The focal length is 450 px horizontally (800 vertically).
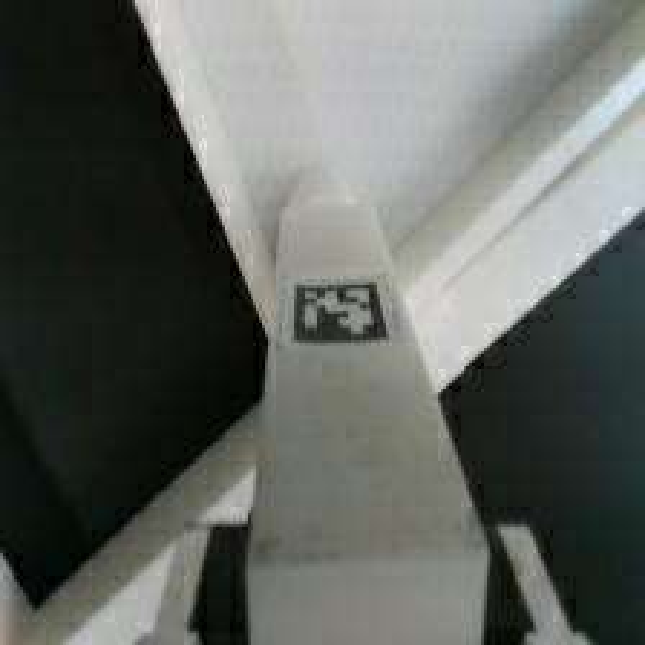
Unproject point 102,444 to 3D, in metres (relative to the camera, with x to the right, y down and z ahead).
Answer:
(-0.098, 0.031, 0.200)

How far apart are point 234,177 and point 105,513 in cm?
11.0

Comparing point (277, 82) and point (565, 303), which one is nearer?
point (277, 82)

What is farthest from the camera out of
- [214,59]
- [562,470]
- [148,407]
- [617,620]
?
[617,620]

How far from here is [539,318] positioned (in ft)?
0.68

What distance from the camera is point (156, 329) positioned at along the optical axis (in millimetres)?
191

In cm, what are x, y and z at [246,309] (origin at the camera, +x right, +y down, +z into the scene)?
(-3.4, -0.2, 19.4)

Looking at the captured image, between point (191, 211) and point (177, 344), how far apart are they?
34 mm

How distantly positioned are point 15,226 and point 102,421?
55 mm

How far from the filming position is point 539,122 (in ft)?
0.59

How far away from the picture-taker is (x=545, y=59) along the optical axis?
0.597 feet

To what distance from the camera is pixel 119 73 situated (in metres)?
0.17

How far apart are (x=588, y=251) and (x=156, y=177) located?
6.53 inches

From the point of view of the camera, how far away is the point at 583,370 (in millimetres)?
217

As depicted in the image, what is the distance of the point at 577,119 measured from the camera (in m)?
0.16

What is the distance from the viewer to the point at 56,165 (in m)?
0.17

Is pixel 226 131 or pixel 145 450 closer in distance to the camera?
pixel 226 131

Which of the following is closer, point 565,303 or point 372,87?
point 372,87

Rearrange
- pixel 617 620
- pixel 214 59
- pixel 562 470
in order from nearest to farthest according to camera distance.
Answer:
pixel 214 59, pixel 562 470, pixel 617 620

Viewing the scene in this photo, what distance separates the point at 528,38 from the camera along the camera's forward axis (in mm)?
180

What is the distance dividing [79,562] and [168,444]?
0.06 m

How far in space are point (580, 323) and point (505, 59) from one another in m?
0.08

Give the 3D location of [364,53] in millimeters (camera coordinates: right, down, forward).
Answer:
(14, -57, 175)
